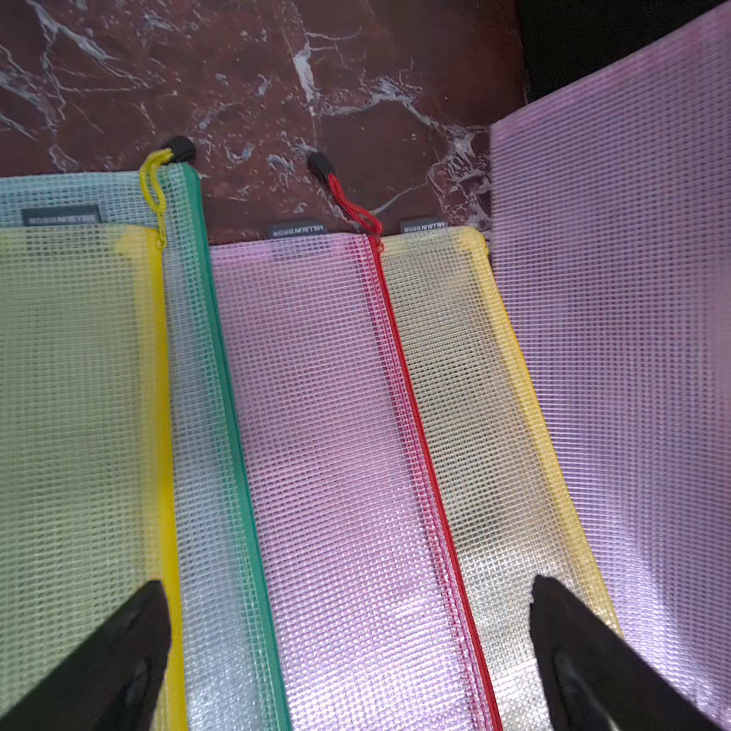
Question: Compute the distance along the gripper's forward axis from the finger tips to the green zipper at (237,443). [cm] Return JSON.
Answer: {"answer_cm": 10.4}

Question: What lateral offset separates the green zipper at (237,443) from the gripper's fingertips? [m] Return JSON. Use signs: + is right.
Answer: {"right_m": -0.056}

